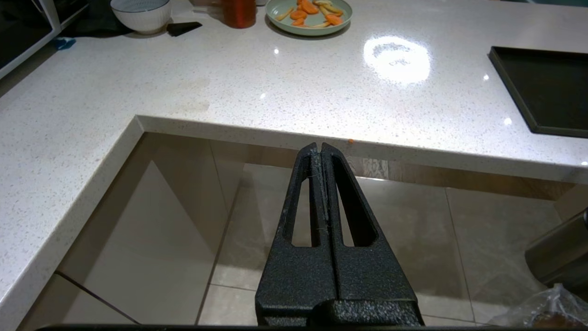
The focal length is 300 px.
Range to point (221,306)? About 110.3 cm.
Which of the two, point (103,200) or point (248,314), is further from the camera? Point (248,314).
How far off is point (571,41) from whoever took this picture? About 68.6 cm.
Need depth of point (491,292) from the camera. About 116.5 cm.
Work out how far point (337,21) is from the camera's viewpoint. About 68.7 cm.
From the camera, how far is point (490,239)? About 131.6 cm.
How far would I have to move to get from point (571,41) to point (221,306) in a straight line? About 126.2 cm.
